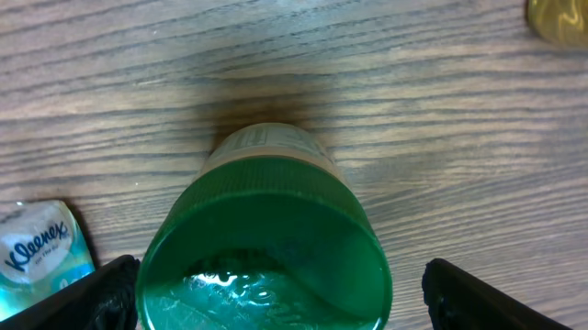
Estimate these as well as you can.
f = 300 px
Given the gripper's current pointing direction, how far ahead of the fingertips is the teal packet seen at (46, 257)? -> About 2.9 cm, forward only.
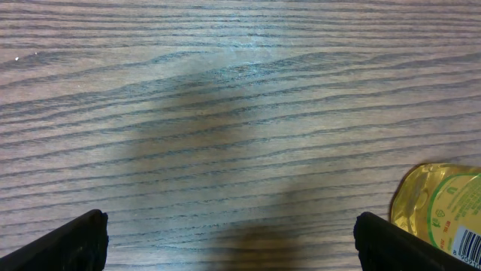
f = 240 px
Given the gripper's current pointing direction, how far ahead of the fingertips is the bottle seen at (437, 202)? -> About 3.8 cm, forward only.
